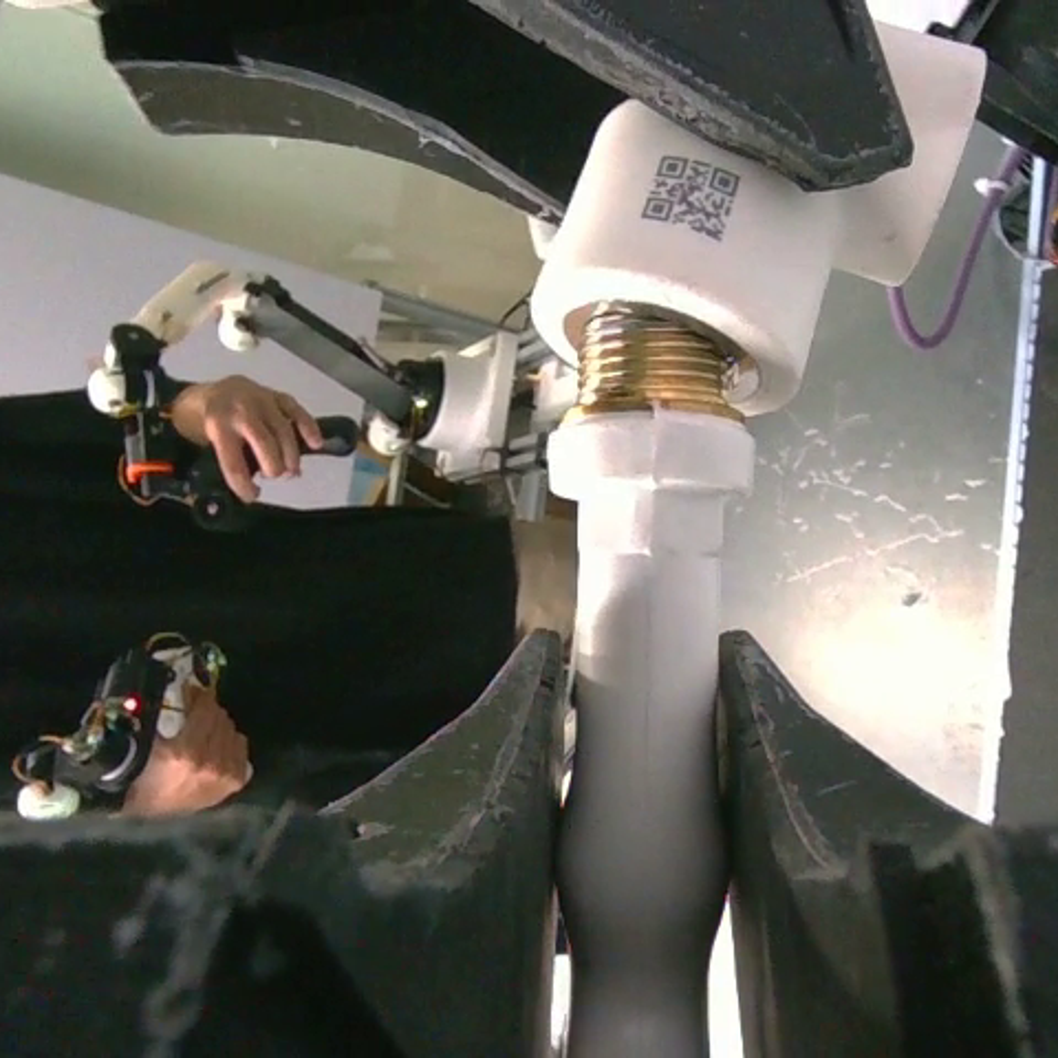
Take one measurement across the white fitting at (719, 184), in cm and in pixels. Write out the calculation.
Actual size ≈ 4.7 cm
Edge pixels: (596, 139), (917, 258)
Size in pixels = √((917 − 596)² + (258 − 139)²) = 342 px
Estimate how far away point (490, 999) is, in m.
0.074
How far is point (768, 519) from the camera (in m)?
0.661
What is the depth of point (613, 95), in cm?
15.5
